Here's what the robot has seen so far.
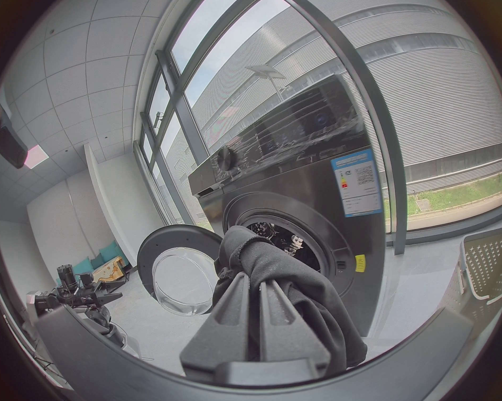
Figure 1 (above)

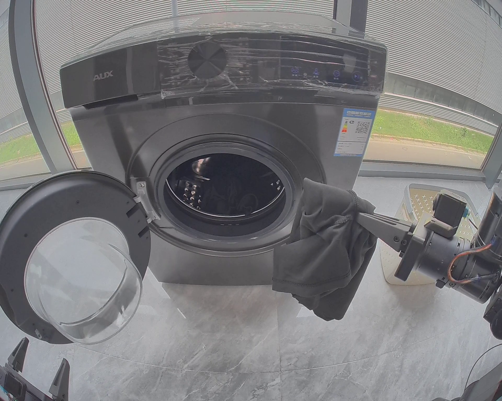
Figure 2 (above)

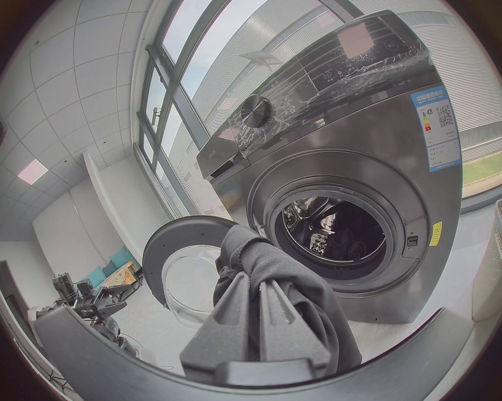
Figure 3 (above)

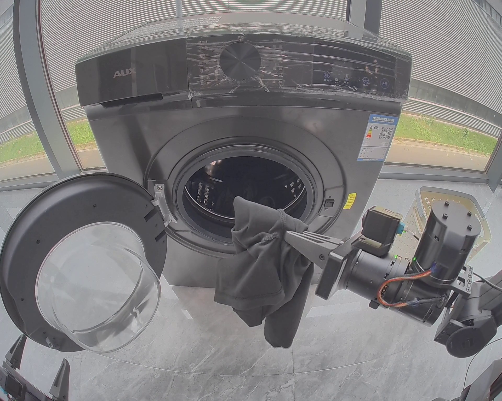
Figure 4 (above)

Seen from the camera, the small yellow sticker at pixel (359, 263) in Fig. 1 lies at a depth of 23 centimeters.
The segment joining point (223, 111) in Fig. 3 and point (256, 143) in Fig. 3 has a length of 108 centimeters.
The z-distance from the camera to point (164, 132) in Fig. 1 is 194 centimeters.
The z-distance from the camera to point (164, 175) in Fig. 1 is 243 centimeters.
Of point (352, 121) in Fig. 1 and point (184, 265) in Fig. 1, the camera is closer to point (352, 121) in Fig. 1.
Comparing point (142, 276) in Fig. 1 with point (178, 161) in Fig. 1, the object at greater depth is point (178, 161) in Fig. 1.
